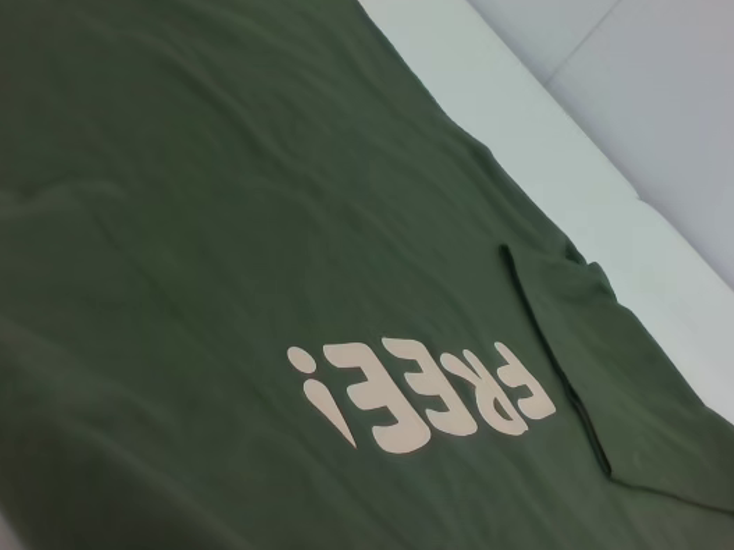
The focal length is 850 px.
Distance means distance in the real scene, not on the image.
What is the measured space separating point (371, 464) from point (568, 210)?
45.7 centimetres

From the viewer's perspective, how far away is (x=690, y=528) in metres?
0.44

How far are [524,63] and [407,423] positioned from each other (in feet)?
2.64

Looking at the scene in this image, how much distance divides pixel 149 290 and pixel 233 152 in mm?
134

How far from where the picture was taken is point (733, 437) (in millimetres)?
522

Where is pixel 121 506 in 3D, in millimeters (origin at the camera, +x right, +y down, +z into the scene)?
(-68, 64, 233)

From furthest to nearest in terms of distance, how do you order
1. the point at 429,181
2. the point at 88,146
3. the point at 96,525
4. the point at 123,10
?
the point at 429,181 → the point at 123,10 → the point at 88,146 → the point at 96,525

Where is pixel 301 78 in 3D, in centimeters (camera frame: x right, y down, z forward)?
(-4.3, -12.8, 55.0)

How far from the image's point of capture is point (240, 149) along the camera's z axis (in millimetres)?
430

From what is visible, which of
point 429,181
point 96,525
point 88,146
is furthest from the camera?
point 429,181

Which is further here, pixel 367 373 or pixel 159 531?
pixel 367 373

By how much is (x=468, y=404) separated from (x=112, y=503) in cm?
20.0

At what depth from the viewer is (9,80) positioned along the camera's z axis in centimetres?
34.8

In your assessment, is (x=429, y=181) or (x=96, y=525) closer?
(x=96, y=525)

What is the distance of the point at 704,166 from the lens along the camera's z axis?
3.029 feet

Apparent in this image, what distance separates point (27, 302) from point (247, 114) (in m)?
0.23

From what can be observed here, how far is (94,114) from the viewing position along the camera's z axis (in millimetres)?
369

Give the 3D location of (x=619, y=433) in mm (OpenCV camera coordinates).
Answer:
(135, 85, 464)

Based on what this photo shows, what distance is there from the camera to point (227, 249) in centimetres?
36.0

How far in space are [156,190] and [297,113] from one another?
0.17 meters

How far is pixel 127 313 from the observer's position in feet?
0.96

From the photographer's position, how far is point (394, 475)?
0.32 m

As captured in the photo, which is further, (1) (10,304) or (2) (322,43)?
(2) (322,43)
